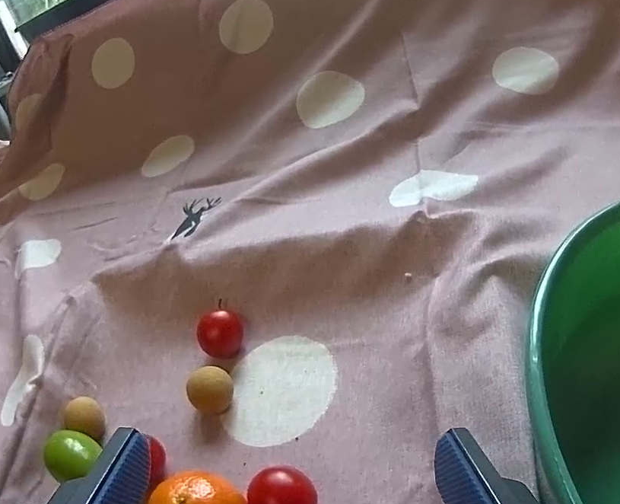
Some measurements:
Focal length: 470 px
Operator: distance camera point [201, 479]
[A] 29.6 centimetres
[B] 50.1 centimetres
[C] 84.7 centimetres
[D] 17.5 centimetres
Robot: [D]
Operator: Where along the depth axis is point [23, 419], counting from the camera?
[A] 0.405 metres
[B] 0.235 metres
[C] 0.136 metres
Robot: [B]
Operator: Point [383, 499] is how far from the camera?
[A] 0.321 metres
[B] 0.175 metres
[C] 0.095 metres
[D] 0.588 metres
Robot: [B]
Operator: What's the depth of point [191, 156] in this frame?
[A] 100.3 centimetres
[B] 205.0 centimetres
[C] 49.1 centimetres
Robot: [C]
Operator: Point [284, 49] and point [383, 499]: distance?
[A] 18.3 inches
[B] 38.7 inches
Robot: [A]
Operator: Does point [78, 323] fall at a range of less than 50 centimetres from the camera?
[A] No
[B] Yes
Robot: [B]
